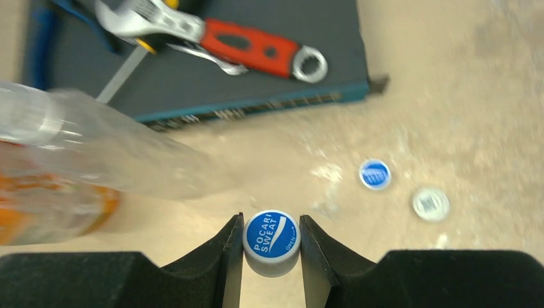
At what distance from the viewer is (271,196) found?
306mm

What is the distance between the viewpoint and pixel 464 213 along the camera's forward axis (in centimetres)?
26.1

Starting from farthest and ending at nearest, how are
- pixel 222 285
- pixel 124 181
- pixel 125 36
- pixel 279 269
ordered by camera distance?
1. pixel 125 36
2. pixel 124 181
3. pixel 279 269
4. pixel 222 285

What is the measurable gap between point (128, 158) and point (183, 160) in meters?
0.084

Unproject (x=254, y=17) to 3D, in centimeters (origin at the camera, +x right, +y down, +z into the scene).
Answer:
(-2.4, -15.0, 29.8)

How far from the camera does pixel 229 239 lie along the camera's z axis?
4.06 inches

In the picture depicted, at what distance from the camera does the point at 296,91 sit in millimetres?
272

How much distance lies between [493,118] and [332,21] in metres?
0.183

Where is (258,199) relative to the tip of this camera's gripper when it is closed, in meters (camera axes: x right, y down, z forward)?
(-0.018, 0.011, 0.163)

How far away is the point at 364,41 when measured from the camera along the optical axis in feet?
1.018

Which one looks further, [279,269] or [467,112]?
[467,112]

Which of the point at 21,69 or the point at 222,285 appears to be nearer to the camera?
the point at 222,285

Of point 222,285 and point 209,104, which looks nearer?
point 222,285

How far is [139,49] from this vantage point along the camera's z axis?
12.27 inches

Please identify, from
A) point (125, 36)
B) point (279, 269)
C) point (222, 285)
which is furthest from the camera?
point (125, 36)

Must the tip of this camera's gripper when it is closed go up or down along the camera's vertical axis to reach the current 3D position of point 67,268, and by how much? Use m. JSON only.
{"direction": "up", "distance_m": 0.023}

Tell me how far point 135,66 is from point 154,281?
337mm

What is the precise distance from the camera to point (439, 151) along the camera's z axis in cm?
27.4

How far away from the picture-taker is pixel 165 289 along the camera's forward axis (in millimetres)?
39

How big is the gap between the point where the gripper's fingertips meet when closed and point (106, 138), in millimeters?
121

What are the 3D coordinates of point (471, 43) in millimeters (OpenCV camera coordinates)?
(200, -117, 284)

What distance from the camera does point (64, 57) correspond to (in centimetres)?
35.1

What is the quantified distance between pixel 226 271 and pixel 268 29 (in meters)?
0.274

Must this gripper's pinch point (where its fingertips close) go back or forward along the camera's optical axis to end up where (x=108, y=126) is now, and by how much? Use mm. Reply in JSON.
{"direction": "forward", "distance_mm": 36}

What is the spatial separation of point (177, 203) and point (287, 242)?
9.75 inches

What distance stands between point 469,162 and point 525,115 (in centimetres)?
6.8

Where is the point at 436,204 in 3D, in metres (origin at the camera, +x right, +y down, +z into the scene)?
(0.153, 0.045, 0.266)
